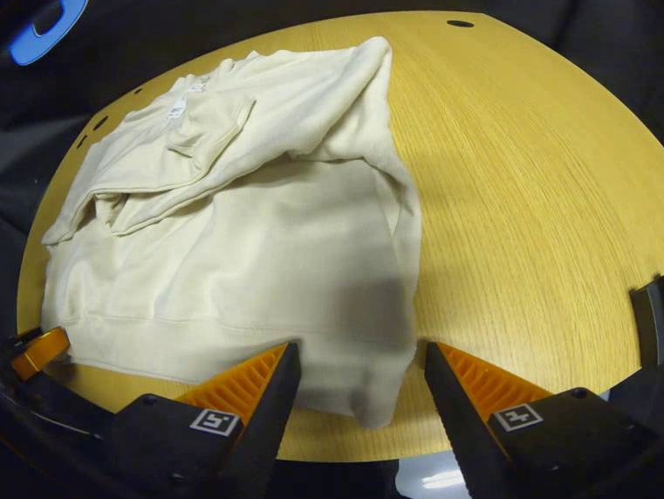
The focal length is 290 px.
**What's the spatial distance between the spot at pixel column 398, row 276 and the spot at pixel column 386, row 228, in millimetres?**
Around 37 mm.

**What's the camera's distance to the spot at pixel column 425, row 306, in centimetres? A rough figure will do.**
Around 16 cm.

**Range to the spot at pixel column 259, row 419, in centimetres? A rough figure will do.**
Around 8 cm.

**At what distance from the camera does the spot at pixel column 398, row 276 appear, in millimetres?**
Around 168 mm.

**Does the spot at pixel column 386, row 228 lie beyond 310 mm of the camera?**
No.

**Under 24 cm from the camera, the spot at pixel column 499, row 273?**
Yes.

